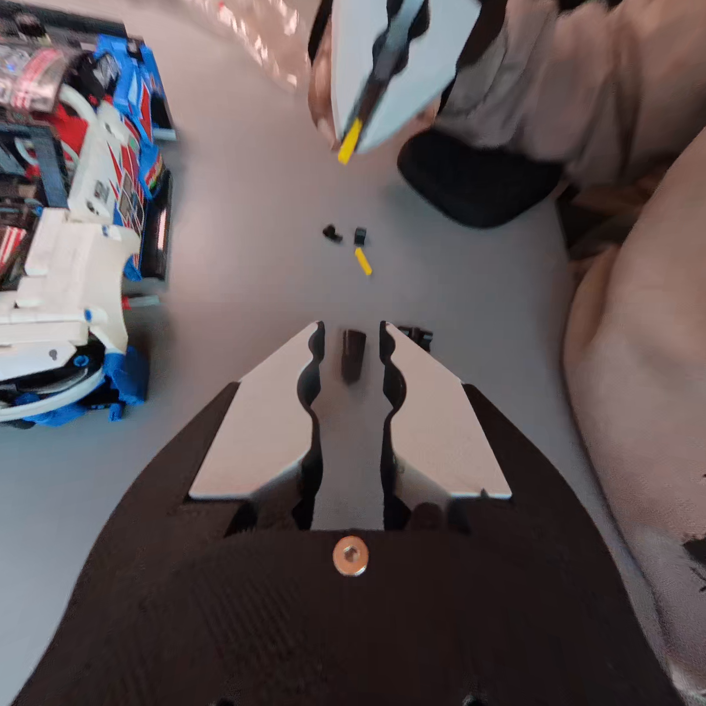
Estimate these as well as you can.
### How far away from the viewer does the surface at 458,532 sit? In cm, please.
6.4 cm

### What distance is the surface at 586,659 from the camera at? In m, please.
0.040 m

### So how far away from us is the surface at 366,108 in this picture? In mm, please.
139 mm

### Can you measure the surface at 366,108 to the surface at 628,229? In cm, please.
31.2 cm

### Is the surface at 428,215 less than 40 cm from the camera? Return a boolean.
true

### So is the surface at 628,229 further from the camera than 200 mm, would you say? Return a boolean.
true

